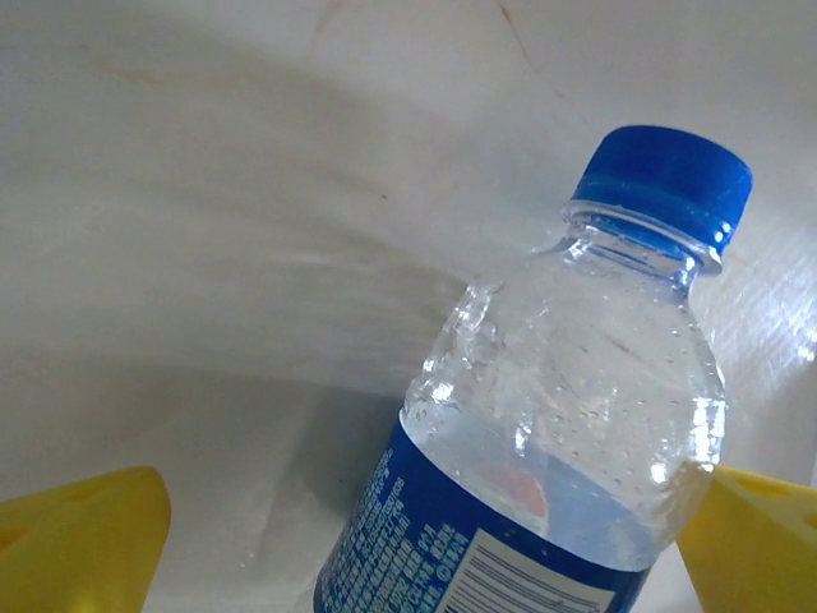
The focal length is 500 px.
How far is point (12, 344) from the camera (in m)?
0.10
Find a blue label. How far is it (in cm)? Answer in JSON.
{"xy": [421, 548], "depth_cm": 8.4}
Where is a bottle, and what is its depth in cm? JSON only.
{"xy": [552, 456], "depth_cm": 7.9}
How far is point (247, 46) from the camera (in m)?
0.10
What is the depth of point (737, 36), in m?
0.13
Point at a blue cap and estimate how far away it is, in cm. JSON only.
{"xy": [668, 175], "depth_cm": 8.3}
